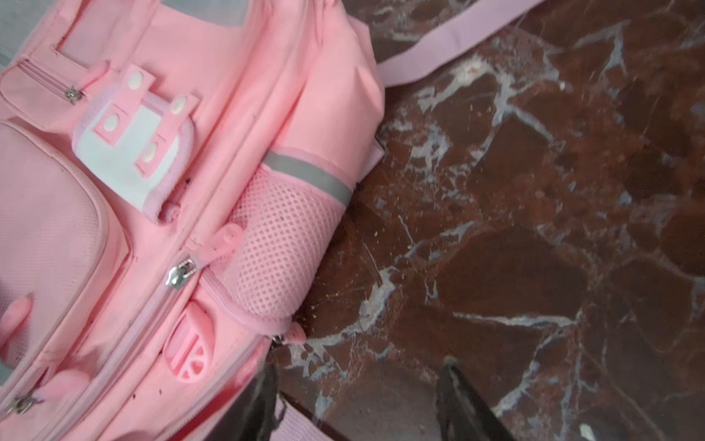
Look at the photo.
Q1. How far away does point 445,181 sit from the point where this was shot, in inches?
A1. 7.1 inches

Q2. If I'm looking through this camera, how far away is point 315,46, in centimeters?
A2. 16.3 centimeters

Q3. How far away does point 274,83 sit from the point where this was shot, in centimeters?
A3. 15.5 centimeters

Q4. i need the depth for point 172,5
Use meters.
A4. 0.182 meters

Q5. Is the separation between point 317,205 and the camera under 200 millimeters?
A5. yes

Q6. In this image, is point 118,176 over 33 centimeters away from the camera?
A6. no

